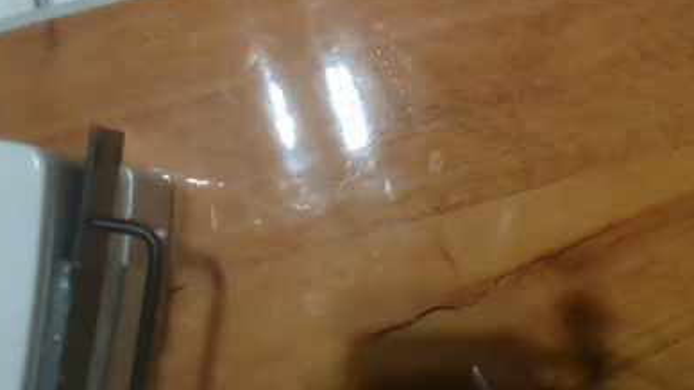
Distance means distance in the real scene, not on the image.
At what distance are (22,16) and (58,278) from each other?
247 mm

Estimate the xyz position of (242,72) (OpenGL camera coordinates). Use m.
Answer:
(-0.061, 0.071, -0.470)

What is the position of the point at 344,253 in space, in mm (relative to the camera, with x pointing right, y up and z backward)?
(-2, -34, -469)

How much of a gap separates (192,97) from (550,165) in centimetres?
21.2

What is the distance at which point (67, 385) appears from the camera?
0.977ft

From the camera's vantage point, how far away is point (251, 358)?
1.533 ft

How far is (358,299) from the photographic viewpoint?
46.9 centimetres

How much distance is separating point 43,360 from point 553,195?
0.300 m

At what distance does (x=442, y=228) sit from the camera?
1.542 ft

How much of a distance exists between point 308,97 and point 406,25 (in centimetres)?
7.1

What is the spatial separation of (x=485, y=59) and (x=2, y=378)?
1.032 ft

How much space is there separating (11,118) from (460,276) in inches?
10.76

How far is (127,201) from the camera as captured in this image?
366mm

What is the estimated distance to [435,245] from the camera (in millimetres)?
470

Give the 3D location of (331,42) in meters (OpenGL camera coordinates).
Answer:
(-0.009, 0.089, -0.471)

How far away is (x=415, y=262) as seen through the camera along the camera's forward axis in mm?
470

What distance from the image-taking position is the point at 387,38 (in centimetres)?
47.1

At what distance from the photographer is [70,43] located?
0.470 meters
